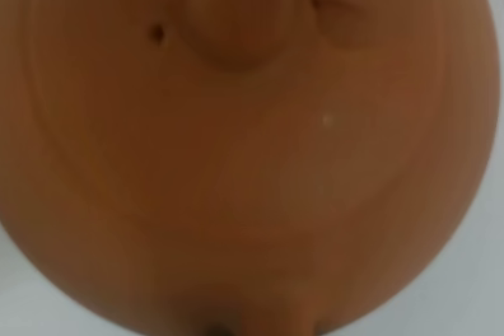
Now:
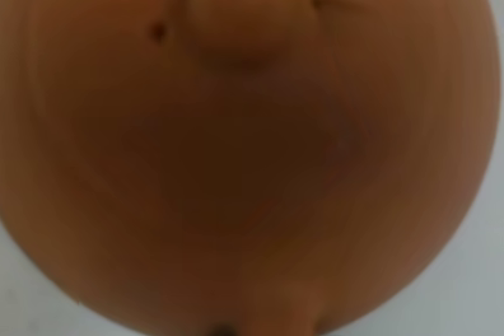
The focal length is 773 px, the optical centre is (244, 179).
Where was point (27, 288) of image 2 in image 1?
out of view
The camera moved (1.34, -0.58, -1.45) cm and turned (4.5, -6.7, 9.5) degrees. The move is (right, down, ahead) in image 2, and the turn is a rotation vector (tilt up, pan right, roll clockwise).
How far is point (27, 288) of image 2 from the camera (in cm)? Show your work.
In image 1: out of view, so can't triangulate
Depth: about 24.9 cm
